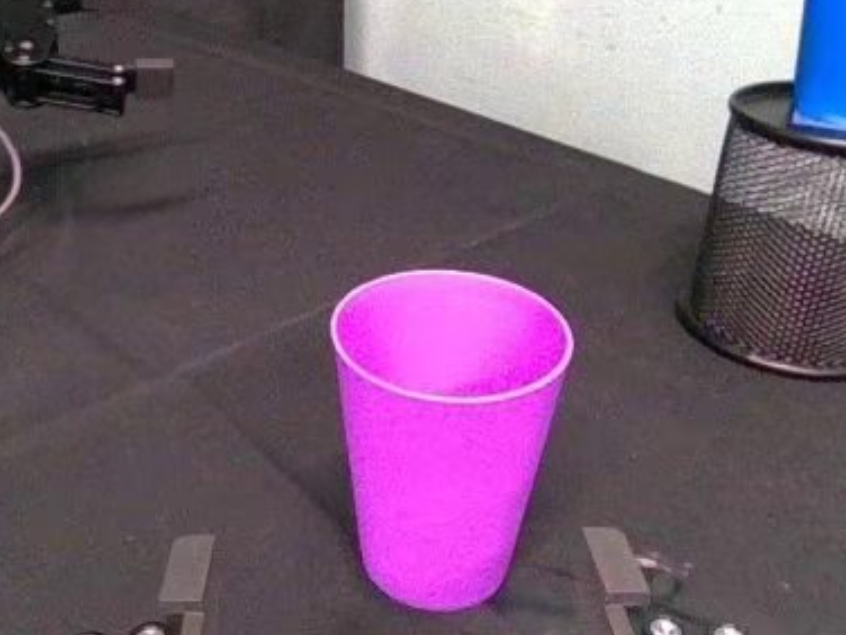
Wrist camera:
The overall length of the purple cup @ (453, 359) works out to 10 centimetres.
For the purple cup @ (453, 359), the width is 5 centimetres.
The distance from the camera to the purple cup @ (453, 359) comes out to 27 centimetres.
